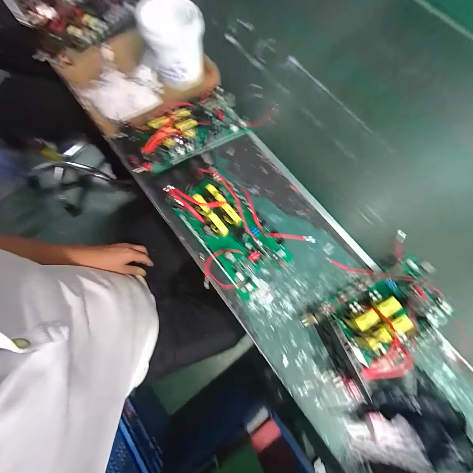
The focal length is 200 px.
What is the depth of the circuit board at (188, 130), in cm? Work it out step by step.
Edges: (129, 158), (234, 109)
Actual span ≈ 26.1 cm
Span in the image = √((234 − 129)² + (158 − 109)²) = 116 px
Depth = focal length × actual span / span in the image = 200 × 26.1 / 116 = 45.0 cm
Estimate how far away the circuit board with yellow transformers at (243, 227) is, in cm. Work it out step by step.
Edges: (167, 184), (280, 266)
Actual span ≈ 27.3 cm
Span in the image = √((280 − 167)² + (266 − 184)²) = 140 px
Depth = focal length × actual span / span in the image = 200 × 27.3 / 140 = 39.0 cm
